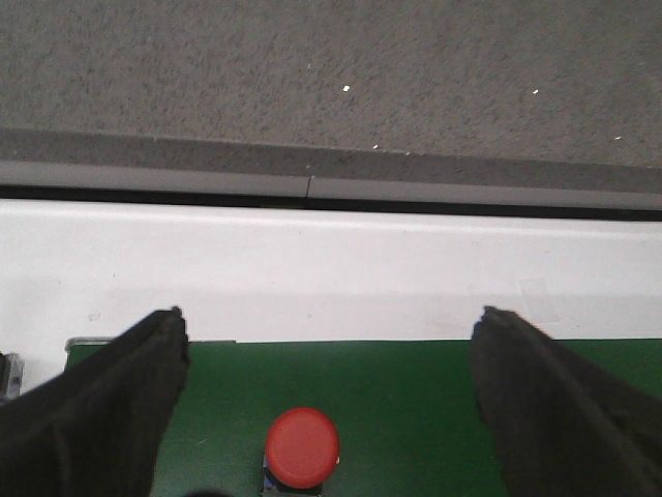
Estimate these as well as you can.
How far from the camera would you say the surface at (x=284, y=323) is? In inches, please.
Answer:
17.2 in.
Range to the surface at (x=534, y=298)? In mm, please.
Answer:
492 mm.
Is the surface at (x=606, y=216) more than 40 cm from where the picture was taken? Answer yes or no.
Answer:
Yes.
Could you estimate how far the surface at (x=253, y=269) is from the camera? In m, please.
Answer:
0.466 m.
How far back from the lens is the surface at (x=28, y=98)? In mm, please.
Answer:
421 mm.
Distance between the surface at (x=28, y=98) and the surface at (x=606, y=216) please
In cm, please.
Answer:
58.1 cm.
